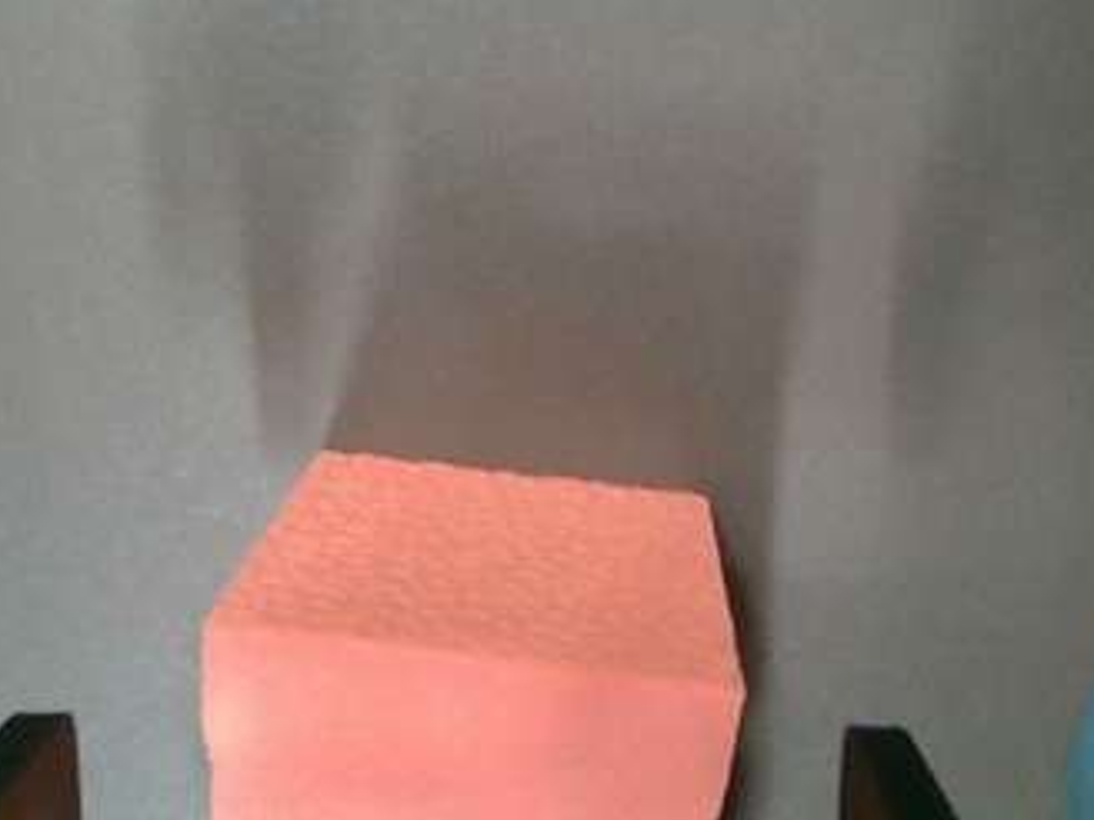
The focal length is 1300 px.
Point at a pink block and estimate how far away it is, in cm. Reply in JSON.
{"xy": [471, 675], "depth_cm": 13.6}
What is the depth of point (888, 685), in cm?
19.6
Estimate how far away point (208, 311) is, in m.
0.19
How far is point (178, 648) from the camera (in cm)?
20.2
